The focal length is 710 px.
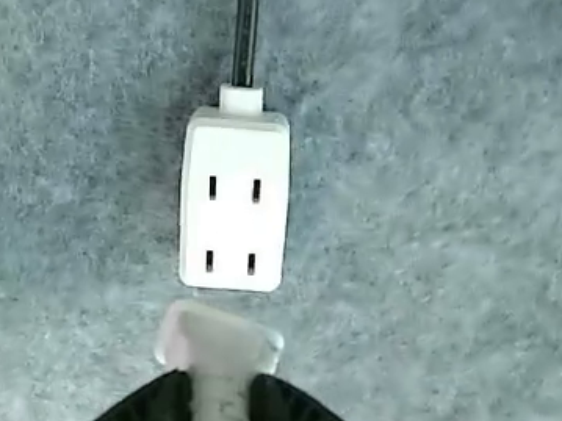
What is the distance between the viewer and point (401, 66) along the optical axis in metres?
0.22

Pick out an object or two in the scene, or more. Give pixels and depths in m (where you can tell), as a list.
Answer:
- grey carpet (547, 135): 0.236 m
- outlet block (234, 201): 0.199 m
- white plug (218, 343)

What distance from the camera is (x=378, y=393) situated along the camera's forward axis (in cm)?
26.2

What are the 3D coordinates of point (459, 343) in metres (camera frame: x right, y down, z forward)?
(0.066, 0.049, 0.261)

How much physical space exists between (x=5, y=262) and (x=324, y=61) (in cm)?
11.7

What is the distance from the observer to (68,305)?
233mm

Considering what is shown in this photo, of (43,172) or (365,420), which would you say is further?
(365,420)

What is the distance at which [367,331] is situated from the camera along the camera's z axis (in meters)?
0.25

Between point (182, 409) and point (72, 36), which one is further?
point (72, 36)

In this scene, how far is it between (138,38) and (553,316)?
7.00 inches

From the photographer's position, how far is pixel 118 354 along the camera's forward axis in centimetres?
24.3

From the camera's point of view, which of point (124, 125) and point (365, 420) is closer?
point (124, 125)

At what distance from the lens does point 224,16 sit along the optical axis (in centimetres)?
20.7

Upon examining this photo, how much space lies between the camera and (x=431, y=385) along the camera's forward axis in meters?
0.27

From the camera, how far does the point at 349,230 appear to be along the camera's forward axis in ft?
0.78

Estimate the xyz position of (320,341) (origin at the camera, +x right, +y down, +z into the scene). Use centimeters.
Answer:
(1.4, 4.7, 25.1)

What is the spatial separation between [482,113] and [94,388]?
16.1cm

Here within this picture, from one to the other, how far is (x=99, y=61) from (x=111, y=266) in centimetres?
6.5
